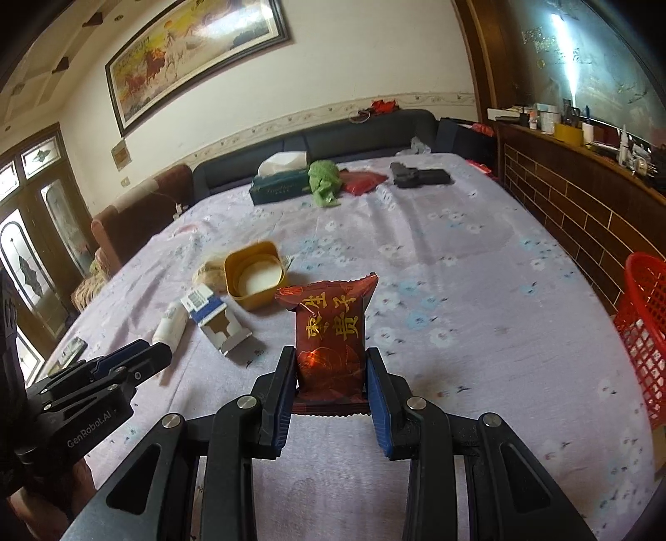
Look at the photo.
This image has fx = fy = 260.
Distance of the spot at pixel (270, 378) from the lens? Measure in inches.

3.3

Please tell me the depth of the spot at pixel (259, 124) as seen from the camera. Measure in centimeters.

156.1

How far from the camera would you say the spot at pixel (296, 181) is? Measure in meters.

0.517

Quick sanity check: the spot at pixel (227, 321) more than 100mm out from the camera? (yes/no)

Yes.

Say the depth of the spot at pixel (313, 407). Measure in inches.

3.9

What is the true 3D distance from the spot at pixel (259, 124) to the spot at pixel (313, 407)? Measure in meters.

1.993

